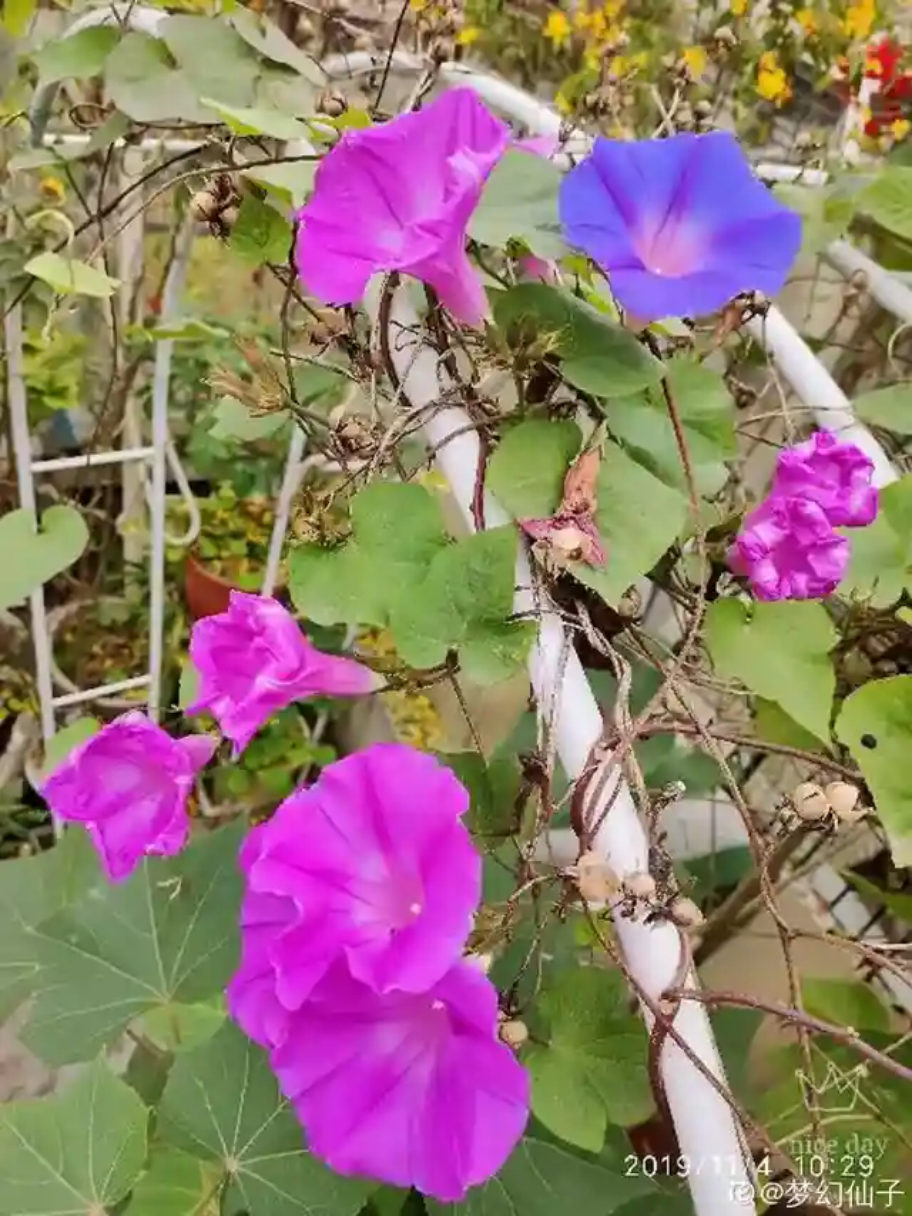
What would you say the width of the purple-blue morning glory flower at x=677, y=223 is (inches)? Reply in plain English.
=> The span of the purple-blue morning glory flower at x=677, y=223 from edge to edge is 2.7 in.
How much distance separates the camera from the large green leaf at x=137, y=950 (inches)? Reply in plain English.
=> The image puts the large green leaf at x=137, y=950 at a depth of 26.0 in.
